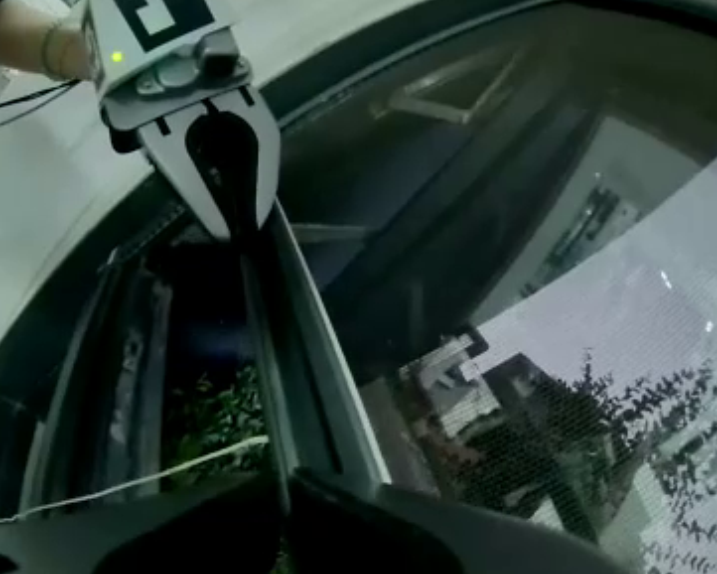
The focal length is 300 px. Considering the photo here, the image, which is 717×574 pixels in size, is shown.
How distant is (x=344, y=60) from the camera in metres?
0.348

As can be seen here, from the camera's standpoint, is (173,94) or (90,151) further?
(90,151)

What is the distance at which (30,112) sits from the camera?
0.221 m

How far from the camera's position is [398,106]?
0.377 m

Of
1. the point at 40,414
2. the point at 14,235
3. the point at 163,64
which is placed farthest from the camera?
the point at 40,414

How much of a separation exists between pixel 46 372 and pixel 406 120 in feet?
2.809

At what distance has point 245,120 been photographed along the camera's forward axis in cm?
18.7

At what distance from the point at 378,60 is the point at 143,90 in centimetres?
31.8

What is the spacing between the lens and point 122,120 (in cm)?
13.7

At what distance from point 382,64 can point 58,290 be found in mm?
612

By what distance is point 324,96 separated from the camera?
32.9cm

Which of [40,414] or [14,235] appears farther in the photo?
[40,414]

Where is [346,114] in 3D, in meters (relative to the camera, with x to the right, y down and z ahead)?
(-0.007, -0.214, 0.355)

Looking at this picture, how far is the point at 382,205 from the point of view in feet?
1.528

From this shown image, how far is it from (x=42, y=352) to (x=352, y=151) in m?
0.715

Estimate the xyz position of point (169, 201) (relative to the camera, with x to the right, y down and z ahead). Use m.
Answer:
(-0.255, -0.127, 0.360)

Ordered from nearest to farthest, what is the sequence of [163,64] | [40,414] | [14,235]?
[163,64] < [14,235] < [40,414]

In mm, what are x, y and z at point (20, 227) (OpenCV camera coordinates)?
(-527, -119, 292)

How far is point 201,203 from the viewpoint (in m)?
0.175

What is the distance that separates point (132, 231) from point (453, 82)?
0.504m

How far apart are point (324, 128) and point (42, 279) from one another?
0.538 meters

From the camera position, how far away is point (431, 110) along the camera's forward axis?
39.7 cm

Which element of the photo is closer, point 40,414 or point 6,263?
point 6,263
